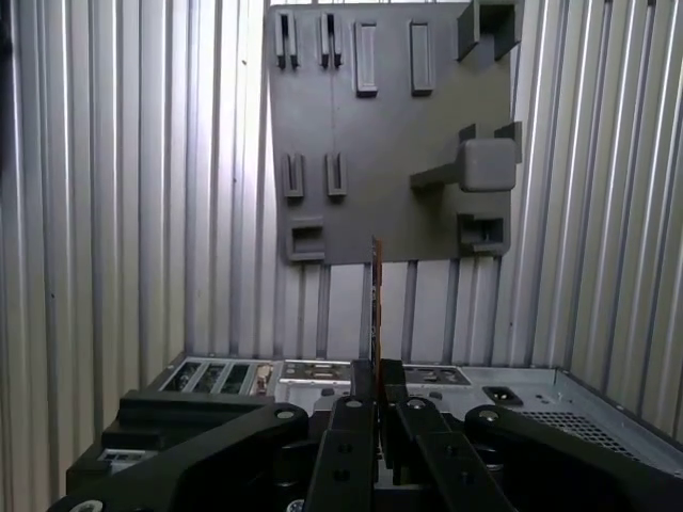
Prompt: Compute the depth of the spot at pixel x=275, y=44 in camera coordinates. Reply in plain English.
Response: The range from the camera to the spot at pixel x=275, y=44 is 33 centimetres.

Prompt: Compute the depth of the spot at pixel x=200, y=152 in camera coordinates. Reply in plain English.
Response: The range from the camera to the spot at pixel x=200, y=152 is 35 centimetres.

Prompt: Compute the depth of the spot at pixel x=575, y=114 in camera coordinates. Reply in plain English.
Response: The range from the camera to the spot at pixel x=575, y=114 is 37 centimetres.

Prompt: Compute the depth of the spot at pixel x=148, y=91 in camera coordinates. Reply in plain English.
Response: The range from the camera to the spot at pixel x=148, y=91 is 35 centimetres.

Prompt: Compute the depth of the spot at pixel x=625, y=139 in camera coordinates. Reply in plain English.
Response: The range from the camera to the spot at pixel x=625, y=139 is 38 centimetres.

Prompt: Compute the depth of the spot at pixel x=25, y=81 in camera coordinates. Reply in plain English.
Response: The range from the camera to the spot at pixel x=25, y=81 is 34 centimetres.

